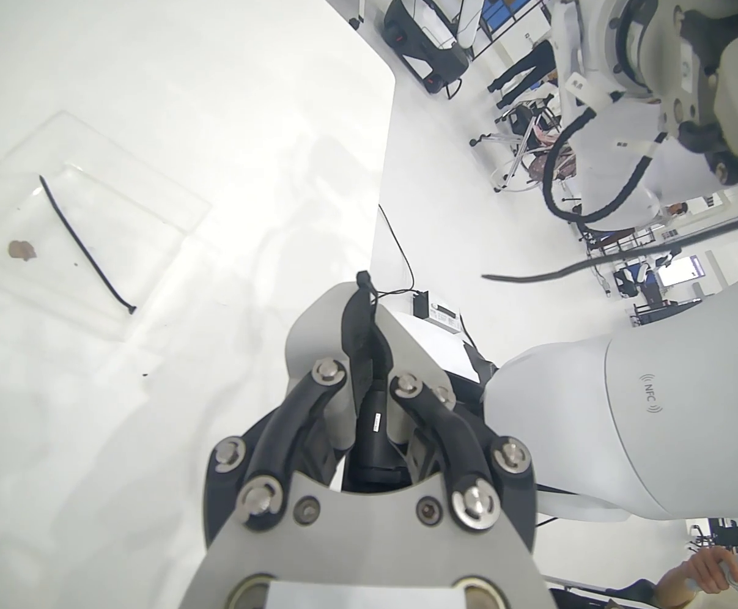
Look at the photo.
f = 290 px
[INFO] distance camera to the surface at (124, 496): 0.147 meters
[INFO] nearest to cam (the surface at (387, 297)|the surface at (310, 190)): the surface at (310, 190)
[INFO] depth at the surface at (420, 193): 1.787 meters
